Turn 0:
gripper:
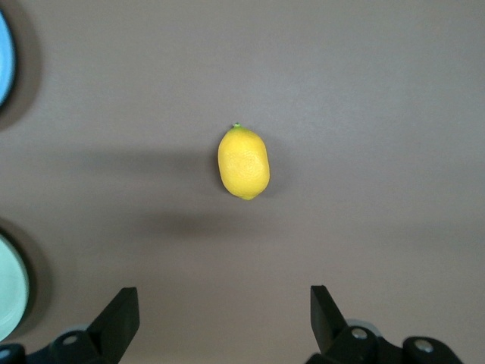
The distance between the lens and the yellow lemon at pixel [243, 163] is 0.336 m.
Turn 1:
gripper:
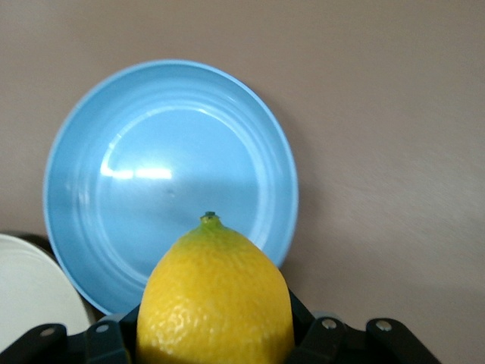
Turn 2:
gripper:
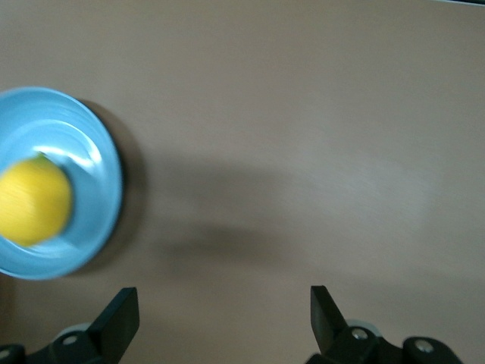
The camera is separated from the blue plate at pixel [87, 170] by 0.316 m.
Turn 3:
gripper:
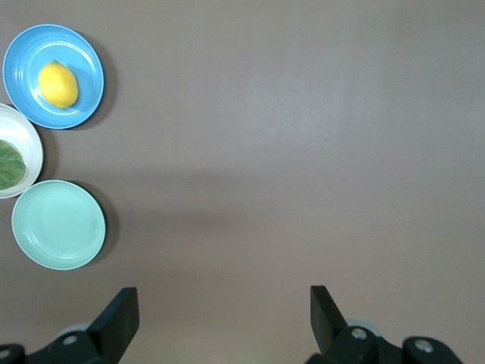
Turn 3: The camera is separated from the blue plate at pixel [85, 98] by 0.598 m.
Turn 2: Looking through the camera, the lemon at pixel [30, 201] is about 0.263 m away.
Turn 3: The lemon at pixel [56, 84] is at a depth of 0.537 m.
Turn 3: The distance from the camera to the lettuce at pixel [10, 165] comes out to 0.599 m.
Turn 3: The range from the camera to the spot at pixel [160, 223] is 0.645 m.
